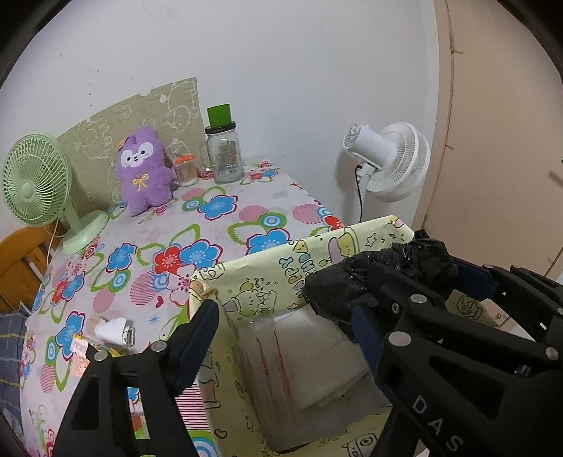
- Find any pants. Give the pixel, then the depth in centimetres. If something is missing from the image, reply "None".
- None
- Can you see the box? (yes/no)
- Yes
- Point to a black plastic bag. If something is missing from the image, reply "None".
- <356, 285>
